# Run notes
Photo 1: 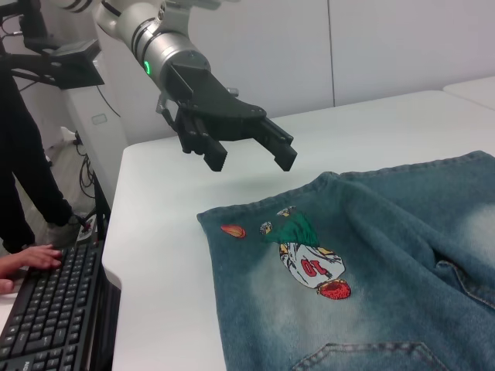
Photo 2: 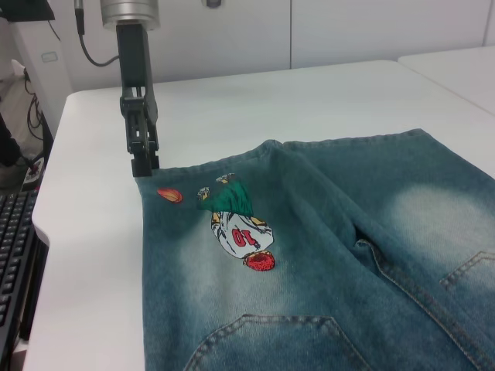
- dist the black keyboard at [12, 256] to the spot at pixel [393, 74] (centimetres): 65.9
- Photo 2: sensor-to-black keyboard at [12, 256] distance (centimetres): 67.6
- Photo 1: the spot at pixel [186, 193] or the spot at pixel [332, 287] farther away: spot at pixel [186, 193]
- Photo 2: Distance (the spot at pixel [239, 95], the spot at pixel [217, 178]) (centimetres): 27.5
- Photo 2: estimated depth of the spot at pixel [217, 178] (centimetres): 50.1
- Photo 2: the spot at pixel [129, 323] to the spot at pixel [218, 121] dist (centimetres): 36.8
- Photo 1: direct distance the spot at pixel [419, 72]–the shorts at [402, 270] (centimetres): 60.3
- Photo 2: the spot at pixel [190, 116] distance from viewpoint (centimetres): 67.4
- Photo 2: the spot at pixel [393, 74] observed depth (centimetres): 79.4
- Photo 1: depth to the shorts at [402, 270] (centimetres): 37.0
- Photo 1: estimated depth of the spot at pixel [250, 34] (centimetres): 79.0
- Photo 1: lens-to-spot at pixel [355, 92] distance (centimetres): 86.2
